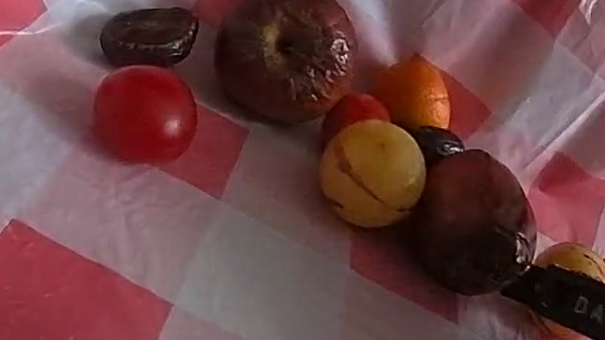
How much distance separates the camera from the dark round fruit @ (139, 37)? Reply in plain English.
=> The photo places the dark round fruit @ (139, 37) at a depth of 24cm.
Can you estimate how wide the small red fruit @ (144, 118) actually is? Reply in plain English.
=> The small red fruit @ (144, 118) is approximately 4cm in width.
From the camera's point of view, is the brownish fruit @ (284, 50) or the small red fruit @ (144, 118) farther away? Reply in plain English.
=> Of the two, the small red fruit @ (144, 118) and the brownish fruit @ (284, 50), the farther is the brownish fruit.
